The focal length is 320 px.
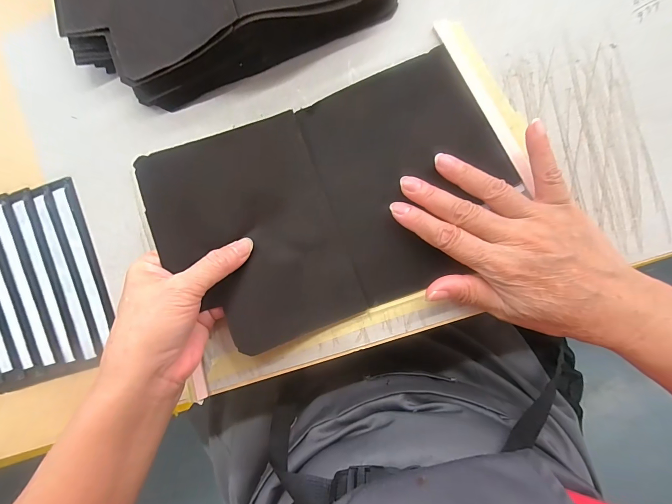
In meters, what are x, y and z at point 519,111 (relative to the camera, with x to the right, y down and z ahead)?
(0.141, -0.108, 0.248)

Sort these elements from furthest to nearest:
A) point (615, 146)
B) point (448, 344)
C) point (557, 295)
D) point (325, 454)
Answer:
point (448, 344) → point (325, 454) → point (615, 146) → point (557, 295)

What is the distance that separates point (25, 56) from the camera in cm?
28.9

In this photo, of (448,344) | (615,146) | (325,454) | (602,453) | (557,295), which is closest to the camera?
(557,295)

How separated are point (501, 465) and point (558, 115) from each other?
0.25m

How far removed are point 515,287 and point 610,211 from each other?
0.10 meters

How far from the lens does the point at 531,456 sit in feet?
0.69

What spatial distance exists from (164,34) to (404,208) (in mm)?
226

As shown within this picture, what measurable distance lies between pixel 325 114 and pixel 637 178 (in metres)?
0.24

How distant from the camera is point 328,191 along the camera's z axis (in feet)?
0.87

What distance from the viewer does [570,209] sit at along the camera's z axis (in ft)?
0.74

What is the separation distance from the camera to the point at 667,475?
0.94 m

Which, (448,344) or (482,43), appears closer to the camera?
(482,43)

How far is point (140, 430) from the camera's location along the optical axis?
0.680 feet

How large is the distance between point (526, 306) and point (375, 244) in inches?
4.57

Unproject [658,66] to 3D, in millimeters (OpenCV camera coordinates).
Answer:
(235, -135, 235)

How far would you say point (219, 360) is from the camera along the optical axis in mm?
284

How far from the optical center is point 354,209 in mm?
267

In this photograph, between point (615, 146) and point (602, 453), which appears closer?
point (615, 146)

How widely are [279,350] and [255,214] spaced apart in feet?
0.38

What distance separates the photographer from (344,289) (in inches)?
10.49

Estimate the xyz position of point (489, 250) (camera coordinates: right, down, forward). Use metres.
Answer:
(0.107, -0.001, 0.224)

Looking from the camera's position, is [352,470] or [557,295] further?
[352,470]
